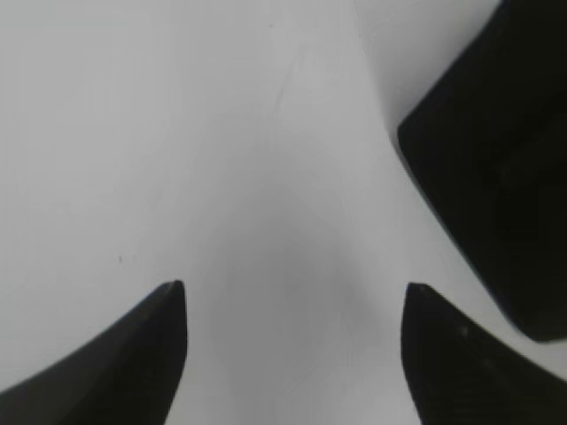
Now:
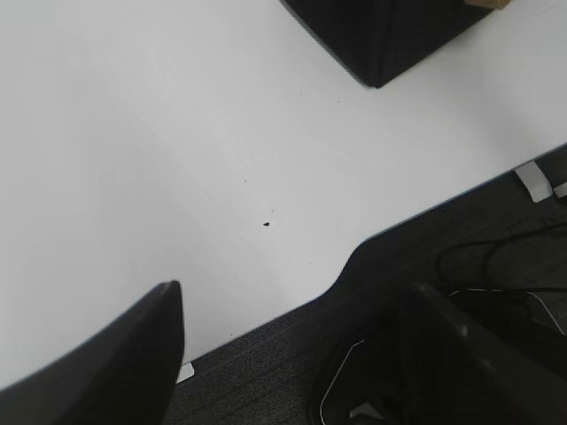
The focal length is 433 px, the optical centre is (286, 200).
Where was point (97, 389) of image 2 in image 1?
on the gripper
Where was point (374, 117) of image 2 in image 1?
hidden
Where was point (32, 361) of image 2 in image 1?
out of view
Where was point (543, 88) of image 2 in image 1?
out of view
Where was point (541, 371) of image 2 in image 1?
on the gripper
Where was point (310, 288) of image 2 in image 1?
out of view
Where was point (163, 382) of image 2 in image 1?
on the gripper
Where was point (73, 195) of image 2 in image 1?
out of view
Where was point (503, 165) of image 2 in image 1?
out of view
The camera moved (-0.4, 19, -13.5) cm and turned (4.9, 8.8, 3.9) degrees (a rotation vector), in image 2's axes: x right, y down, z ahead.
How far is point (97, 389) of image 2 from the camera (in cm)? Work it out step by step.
In image 1: it moves with the camera, so can't triangulate
Depth by eye ≈ 7.1 cm
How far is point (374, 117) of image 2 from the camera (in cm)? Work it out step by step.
In image 1: hidden, so can't triangulate
Depth by eye ≈ 40.6 cm
